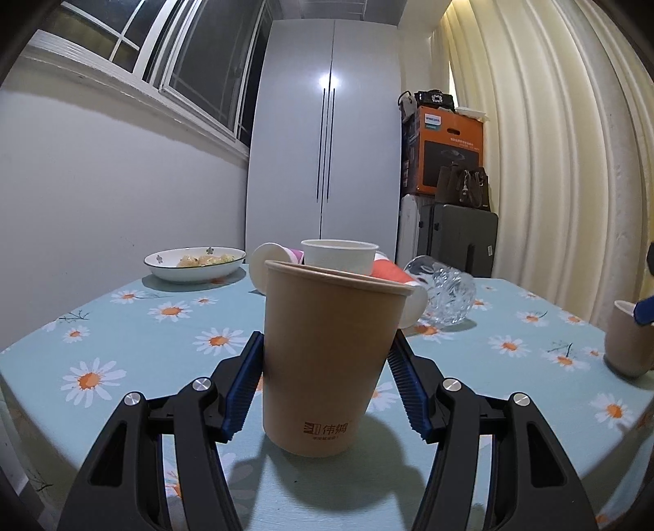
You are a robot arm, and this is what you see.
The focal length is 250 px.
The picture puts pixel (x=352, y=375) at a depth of 9 cm.
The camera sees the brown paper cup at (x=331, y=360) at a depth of 9 cm.
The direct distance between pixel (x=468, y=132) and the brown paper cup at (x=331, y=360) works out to 162 cm.
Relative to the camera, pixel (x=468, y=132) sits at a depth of 117 cm.
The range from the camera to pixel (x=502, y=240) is 107 cm.
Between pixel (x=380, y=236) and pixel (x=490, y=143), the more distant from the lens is pixel (x=380, y=236).
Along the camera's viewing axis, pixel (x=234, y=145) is 128 cm out.
